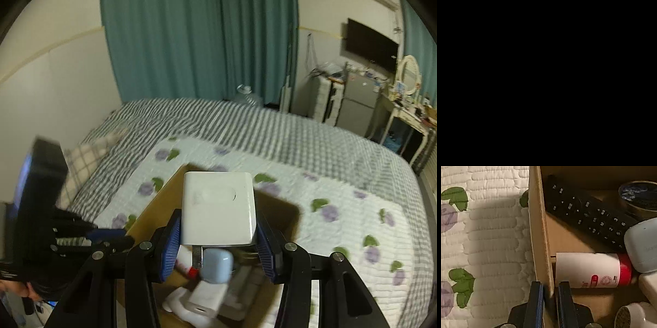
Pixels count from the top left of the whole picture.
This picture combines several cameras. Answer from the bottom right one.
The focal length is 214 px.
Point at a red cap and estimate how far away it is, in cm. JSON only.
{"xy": [625, 269], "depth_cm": 19.3}
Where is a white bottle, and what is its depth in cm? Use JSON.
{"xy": [655, 324], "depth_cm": 16.7}
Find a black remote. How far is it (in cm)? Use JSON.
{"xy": [586, 210], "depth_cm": 22.3}
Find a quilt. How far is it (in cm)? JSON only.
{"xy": [475, 219], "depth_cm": 24.4}
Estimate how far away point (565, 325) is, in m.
0.083
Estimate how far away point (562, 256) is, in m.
0.199
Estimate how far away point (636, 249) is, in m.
0.185
